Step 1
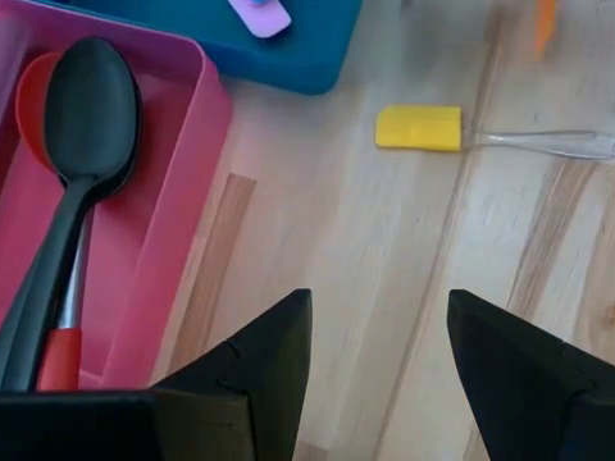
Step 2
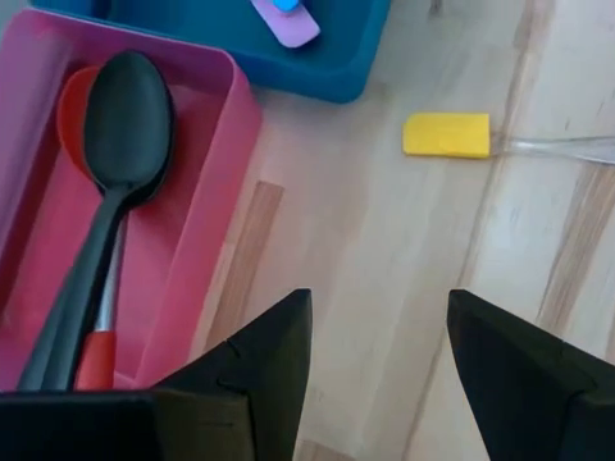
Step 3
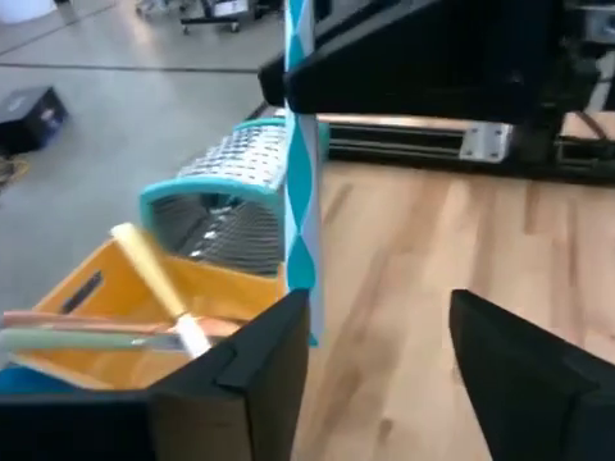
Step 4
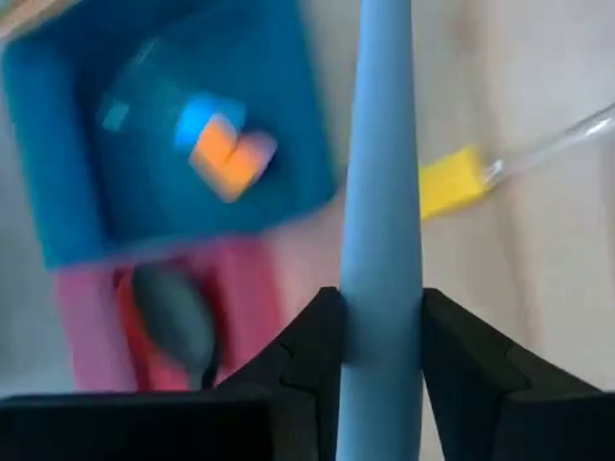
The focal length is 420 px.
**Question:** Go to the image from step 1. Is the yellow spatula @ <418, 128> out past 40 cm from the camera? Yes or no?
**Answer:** no

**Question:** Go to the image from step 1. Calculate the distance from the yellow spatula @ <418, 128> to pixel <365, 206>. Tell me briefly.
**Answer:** Looks like 6.6 cm.

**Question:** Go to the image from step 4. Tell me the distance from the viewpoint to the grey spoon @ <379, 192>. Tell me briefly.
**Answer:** The camera is 10.2 cm from the grey spoon @ <379, 192>.

